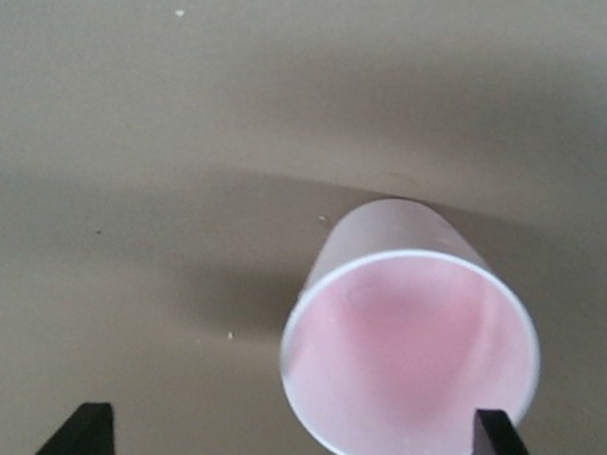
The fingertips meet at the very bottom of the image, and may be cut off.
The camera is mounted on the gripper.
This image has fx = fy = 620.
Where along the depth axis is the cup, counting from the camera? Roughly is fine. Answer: 27 centimetres
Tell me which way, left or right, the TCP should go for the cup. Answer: Right
